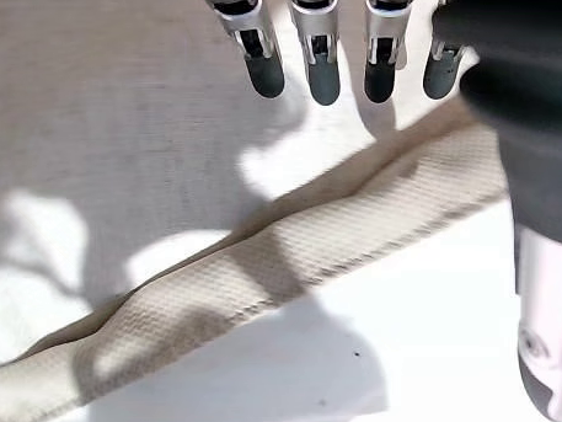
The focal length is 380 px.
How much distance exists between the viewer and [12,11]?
17.7 centimetres

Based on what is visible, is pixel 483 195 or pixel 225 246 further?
pixel 225 246

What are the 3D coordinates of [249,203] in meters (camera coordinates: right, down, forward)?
(-0.016, -0.004, 0.198)

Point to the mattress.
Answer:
(236, 278)

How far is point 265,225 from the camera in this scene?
0.657 feet

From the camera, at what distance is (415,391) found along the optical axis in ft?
0.65

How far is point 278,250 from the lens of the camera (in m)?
0.18

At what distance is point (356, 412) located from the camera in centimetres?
20.3

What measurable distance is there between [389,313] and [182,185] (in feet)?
0.38

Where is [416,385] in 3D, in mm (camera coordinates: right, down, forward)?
(71, 91, 196)

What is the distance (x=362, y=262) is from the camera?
0.17 meters

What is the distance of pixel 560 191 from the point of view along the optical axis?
0.06 m

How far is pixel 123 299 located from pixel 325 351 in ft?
0.34

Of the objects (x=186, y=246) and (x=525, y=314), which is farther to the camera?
(x=186, y=246)

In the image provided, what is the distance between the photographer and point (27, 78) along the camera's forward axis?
18.0cm

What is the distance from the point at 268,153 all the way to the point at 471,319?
12.9 centimetres

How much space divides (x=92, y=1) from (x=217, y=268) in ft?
0.43
